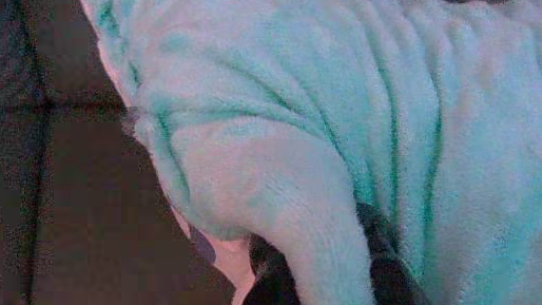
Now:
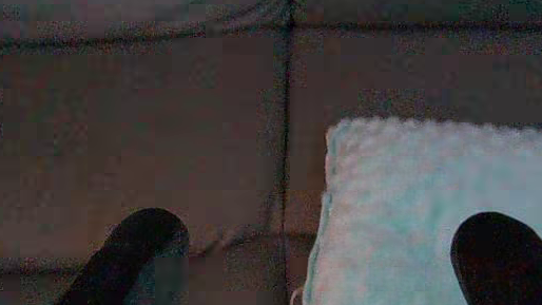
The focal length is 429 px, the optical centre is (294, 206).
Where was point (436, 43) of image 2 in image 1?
hidden
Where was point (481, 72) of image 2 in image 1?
hidden
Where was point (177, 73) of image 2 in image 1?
out of view
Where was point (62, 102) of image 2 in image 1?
out of view
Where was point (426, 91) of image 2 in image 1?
hidden
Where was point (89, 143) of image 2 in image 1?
out of view
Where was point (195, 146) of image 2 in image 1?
out of view
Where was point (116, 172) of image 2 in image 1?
out of view
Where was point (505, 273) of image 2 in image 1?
on the gripper
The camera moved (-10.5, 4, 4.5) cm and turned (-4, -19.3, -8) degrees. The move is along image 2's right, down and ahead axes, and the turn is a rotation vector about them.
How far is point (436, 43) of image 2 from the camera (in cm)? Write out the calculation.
Match in image 1: hidden, so can't triangulate
Depth by eye ≈ 45.4 cm
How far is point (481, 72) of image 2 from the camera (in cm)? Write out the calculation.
Match in image 1: hidden, so can't triangulate
Depth by eye ≈ 43.1 cm
